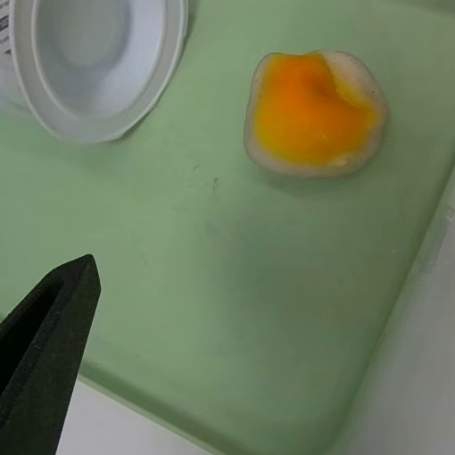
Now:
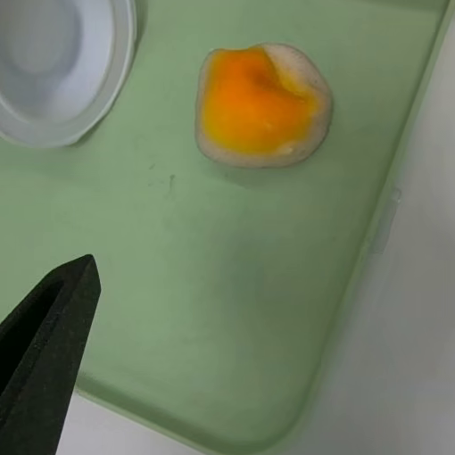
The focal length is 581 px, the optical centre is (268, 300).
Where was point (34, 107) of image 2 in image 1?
[80, 101]
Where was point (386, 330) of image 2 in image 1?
[430, 354]
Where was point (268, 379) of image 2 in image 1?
[304, 395]
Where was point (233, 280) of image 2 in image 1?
[273, 291]
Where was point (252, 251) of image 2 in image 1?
[295, 262]
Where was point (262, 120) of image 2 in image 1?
[318, 131]
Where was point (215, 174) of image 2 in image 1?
[261, 180]
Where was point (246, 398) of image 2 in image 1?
[281, 412]
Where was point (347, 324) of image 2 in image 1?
[390, 344]
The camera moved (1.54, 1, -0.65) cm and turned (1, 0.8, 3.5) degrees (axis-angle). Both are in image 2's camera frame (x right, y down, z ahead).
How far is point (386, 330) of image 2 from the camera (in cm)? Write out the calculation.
Same point in image 1: (430, 354)
Lens distortion: small
With the camera's turn undone = (430, 354) rotated by (-1, -0.8, -3.5) degrees = (425, 354)
Disparity in x = 425 - 386 = 39 px
Pixels from centre = 425 - 268 = 157 px
Depth = (focal length * move right - pixels from centre * move ahead) / disparity = (581 * 1.54 - 157 * (-0.65)) / 39 = (894.74 - (-102.05)) / 39 = 996.79 / 39 = 25.6 cm
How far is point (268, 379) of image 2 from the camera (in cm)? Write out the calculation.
Same point in image 1: (304, 395)
Lens distortion: small
With the camera's turn undone = (304, 395) rotated by (-1, -0.8, -3.5) degrees = (302, 403)
Disparity in x = 302 - 268 = 34 px
Pixels from centre = 302 - 268 = 34 px
Depth = (focal length * move right - pixels from centre * move ahead) / disparity = (581 * 1.54 - 34 * (-0.65)) / 34 = (894.74 - (-22.1)) / 34 = 916.84 / 34 = 27.0 cm
